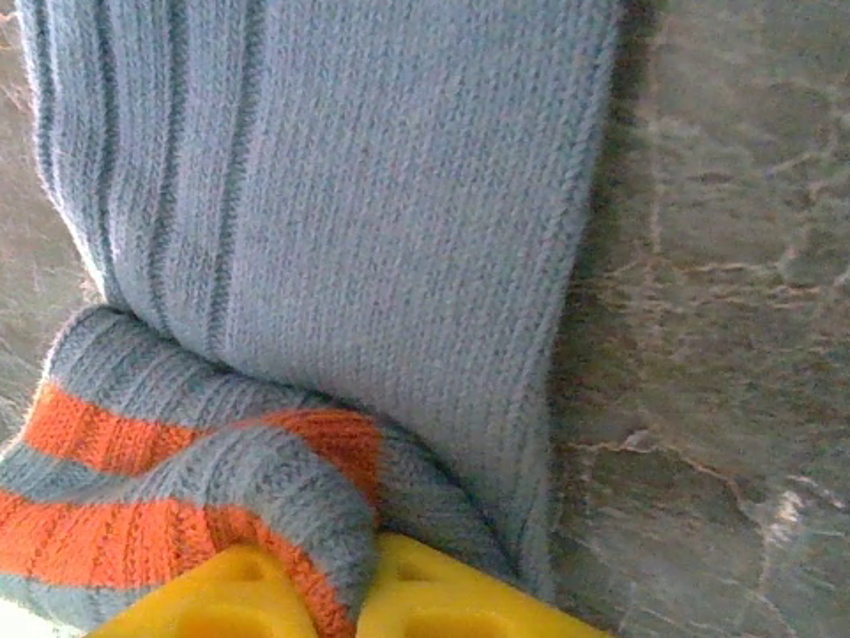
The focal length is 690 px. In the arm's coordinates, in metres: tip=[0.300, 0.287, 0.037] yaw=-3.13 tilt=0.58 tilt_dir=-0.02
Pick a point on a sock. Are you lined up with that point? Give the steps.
Sock: pixel (152, 460)
Going straight down, the gripper lands at: (423, 486)
Gap right in the image ≈ -0.032 m
Gap up in the image ≈ 0.009 m
Image right, in the arm's axes = (cos(yaw), sin(yaw)) = (cos(-3.13), sin(-3.13)) = (-1.000, -0.012)
Image up, in the arm's axes = (-sin(yaw), cos(yaw)) = (0.012, -1.000)
Move = gap right × image right + gap up × image up = -0.032 × (-1.000, -0.012) + 0.009 × (0.012, -1.000) = (0.032, -0.009) m
New position = tip + move = (0.300, 0.287) + (0.032, -0.009) = (0.332, 0.278) m
Distance to move = √(0.032² + (-0.009)²) = 0.033 m
Lined up (within 0.02 m)? 0.033 ≥ 0.02, so no
